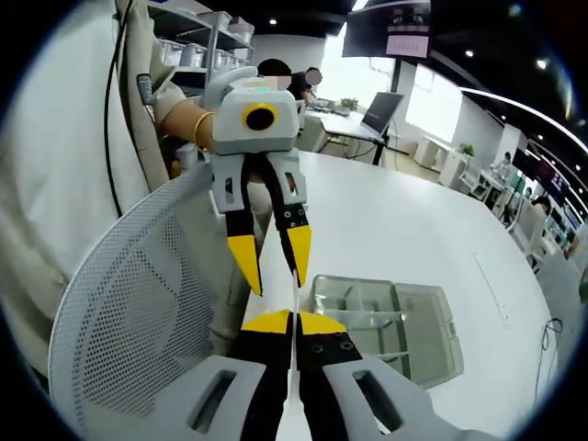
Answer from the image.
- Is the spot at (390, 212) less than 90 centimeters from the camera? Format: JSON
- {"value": true}
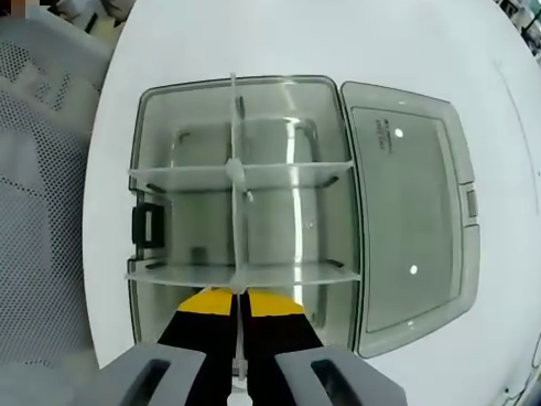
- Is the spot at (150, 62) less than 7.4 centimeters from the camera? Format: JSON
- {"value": false}
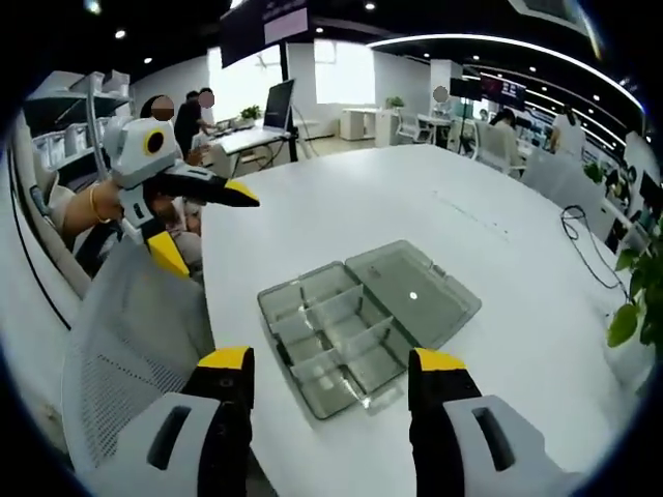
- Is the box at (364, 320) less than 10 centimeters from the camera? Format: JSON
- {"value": false}
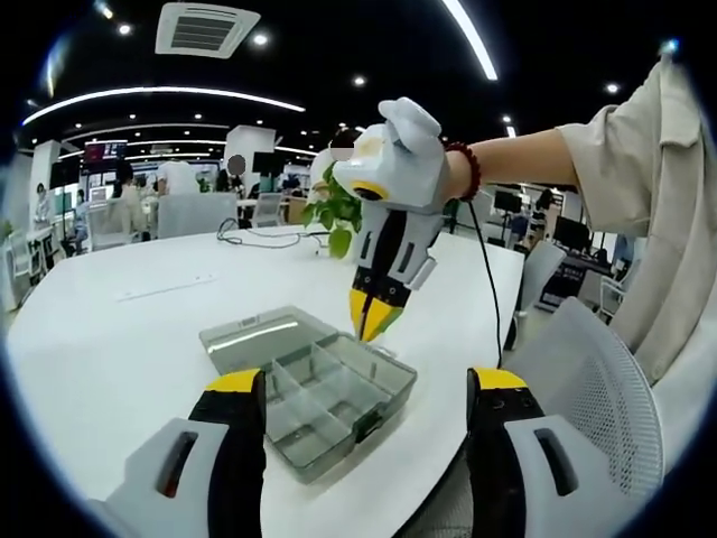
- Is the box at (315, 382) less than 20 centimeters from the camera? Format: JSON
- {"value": false}
